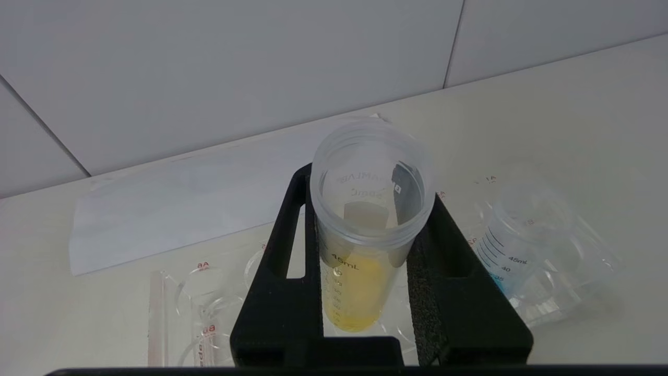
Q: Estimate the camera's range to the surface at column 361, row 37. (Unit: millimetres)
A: 320
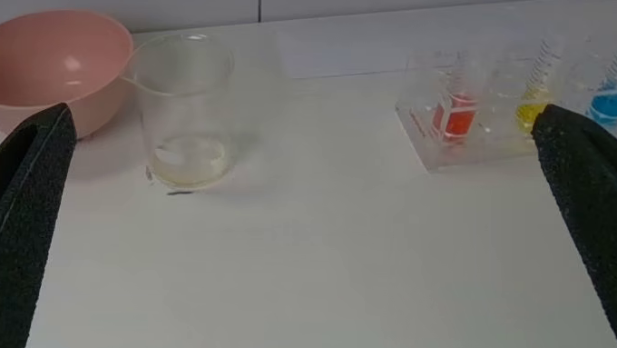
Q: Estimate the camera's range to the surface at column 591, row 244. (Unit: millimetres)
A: 106
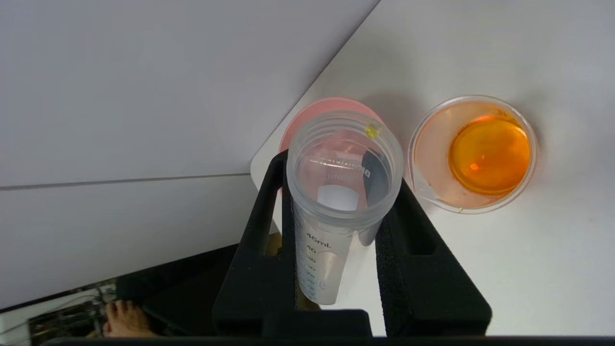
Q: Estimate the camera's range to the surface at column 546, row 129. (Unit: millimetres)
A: 266
